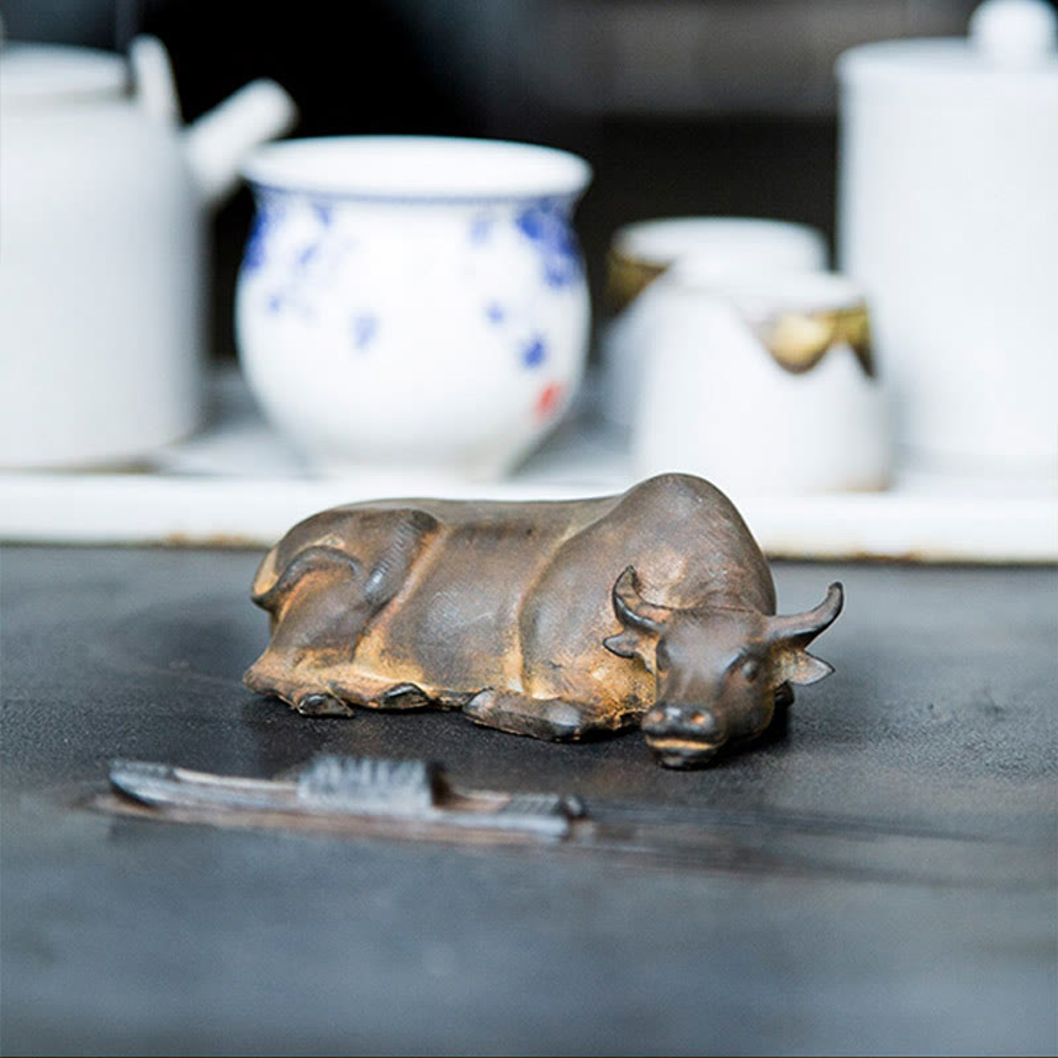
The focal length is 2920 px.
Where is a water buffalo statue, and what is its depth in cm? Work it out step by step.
Pixel: (542, 616)
Edges: (257, 601), (823, 627)
Apparent size = sqrt((823 - 257)^2 + (627 - 601)^2) = 567 px
True size: about 9.7 cm
Depth = focal length * true size / apparent size = 2920 * 9.7 / 567 = 50.0 cm
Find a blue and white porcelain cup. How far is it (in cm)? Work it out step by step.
Pixel: (413, 300)
Edges: (251, 232), (579, 372)
Apparent size = sqrt((579 - 251)^2 + (372 - 232)^2) = 357 px
True size: about 7.5 cm
Depth = focal length * true size / apparent size = 2920 * 7.5 / 357 = 61.3 cm
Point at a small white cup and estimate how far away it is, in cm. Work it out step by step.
Pixel: (762, 384)
Edges: (651, 333), (889, 445)
Apparent size = sqrt((889 - 651)^2 + (445 - 333)^2) = 263 px
True size: about 5.5 cm
Depth = focal length * true size / apparent size = 2920 * 5.5 / 263 = 61.1 cm
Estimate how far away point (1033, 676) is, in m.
0.539
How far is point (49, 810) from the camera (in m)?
0.472
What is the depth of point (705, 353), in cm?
60.7
